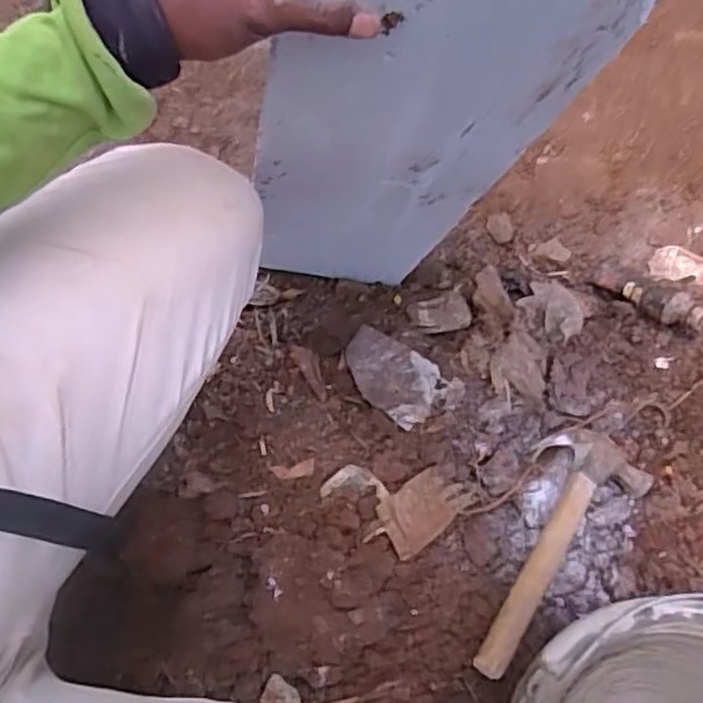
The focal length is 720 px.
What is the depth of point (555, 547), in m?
0.64
